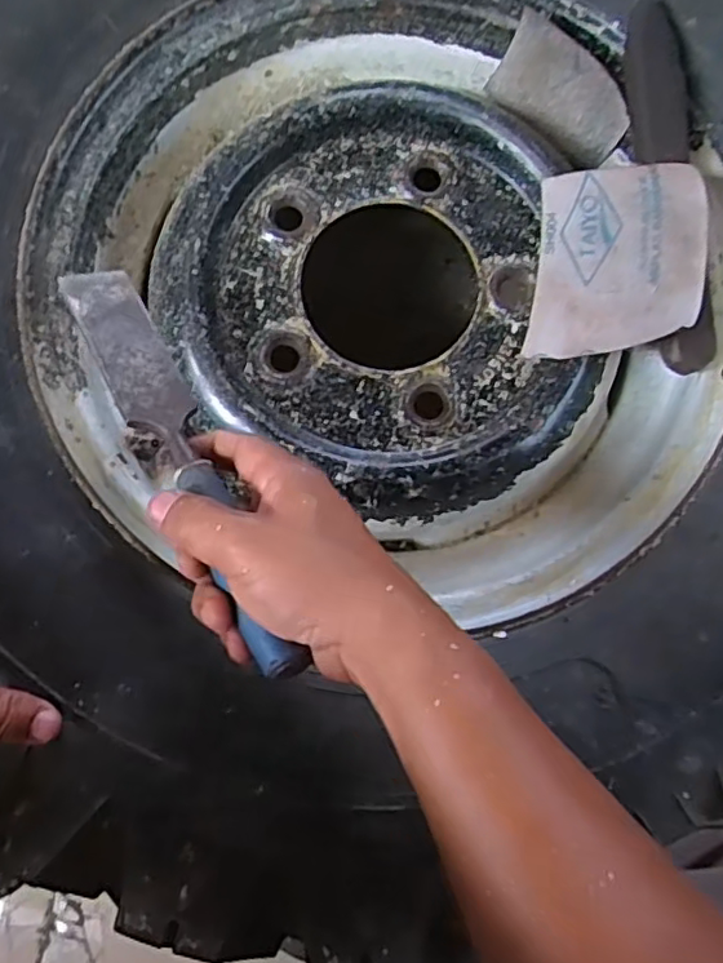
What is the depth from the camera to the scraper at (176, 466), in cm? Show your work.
Opposite edges: (94, 271), (276, 678)
Physical size parallel to the image plane ≈ 21.7 cm
Apparent size = sqrt((276 - 94)^2 + (678 - 271)^2) = 446 px
Focal length ≈ 720 px
Depth = focal length * physical size / apparent size = 720 * 21.7 / 446 = 35.0 cm
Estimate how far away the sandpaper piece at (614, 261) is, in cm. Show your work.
Opposite edges: (613, 167), (612, 352)
Physical size parallel to the image plane ≈ 11.1 cm
Apparent size = sqrt((613 - 612)^2 + (352 - 167)^2) = 185 px
Depth = focal length * physical size / apparent size = 720 * 11.1 / 185 = 43.2 cm
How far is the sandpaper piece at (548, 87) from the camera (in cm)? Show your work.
Opposite edges: (508, 47), (621, 140)
Physical size parallel to the image plane ≈ 10.0 cm
Apparent size = sqrt((621 - 508)^2 + (140 - 47)^2) = 146 px
Depth = focal length * physical size / apparent size = 720 * 10.0 / 146 = 49.3 cm
